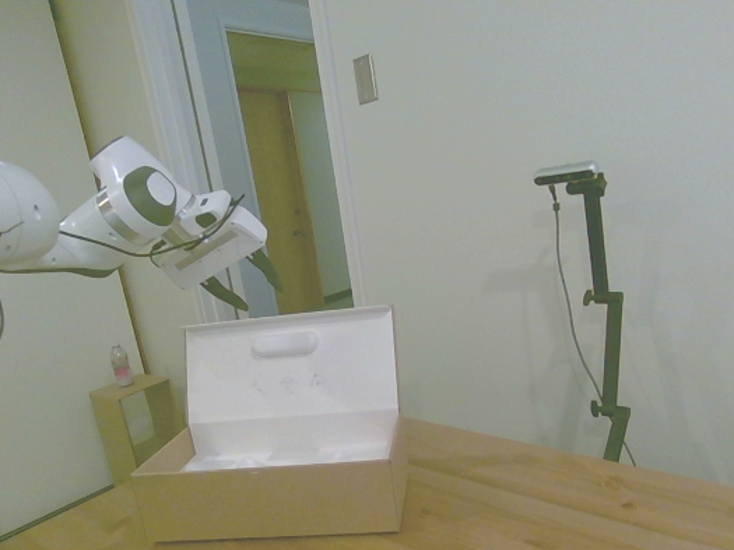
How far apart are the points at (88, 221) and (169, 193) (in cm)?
11.5
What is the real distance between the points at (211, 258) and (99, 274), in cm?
18.0
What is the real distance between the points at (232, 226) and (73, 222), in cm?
22.4
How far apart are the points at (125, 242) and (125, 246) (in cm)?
0.9
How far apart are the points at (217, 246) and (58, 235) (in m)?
0.23
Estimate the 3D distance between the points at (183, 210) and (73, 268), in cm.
18.3
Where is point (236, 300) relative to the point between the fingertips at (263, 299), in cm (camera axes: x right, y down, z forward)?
-4.8, 0.3, -0.3
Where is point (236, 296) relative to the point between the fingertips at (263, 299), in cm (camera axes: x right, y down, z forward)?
-5.0, -0.5, 0.2
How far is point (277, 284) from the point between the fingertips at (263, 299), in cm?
5.2
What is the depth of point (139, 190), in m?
0.75
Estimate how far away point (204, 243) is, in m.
0.92
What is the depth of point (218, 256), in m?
0.93
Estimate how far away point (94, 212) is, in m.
0.76
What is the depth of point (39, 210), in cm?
56.7
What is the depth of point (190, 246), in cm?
90.7
